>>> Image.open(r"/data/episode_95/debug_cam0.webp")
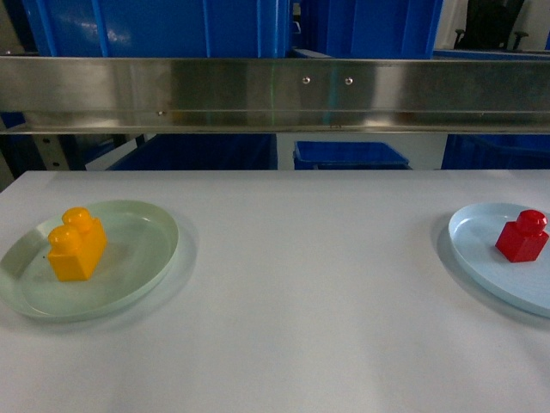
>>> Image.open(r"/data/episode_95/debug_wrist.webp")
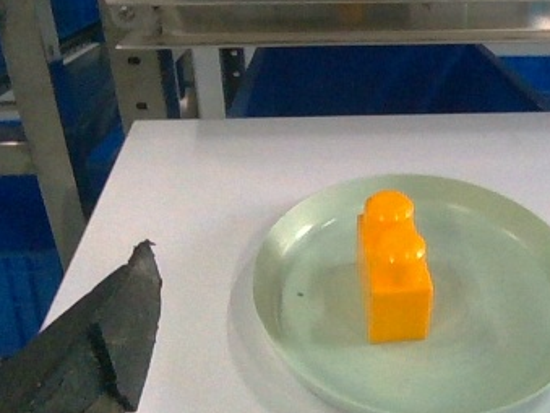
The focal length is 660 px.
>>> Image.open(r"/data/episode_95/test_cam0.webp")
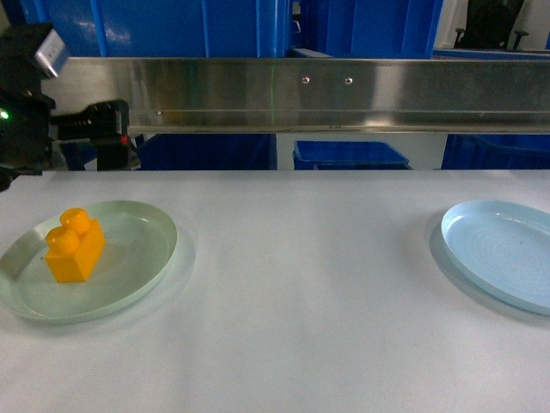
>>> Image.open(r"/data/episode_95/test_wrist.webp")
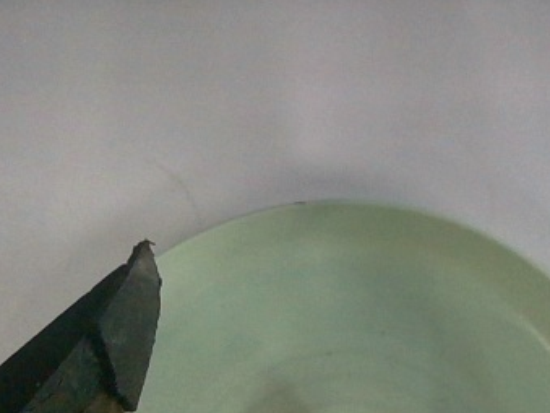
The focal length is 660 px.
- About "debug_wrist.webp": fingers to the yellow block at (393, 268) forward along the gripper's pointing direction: 0.17 m
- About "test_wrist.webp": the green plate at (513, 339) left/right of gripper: right
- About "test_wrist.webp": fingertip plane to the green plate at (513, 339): 0.06 m
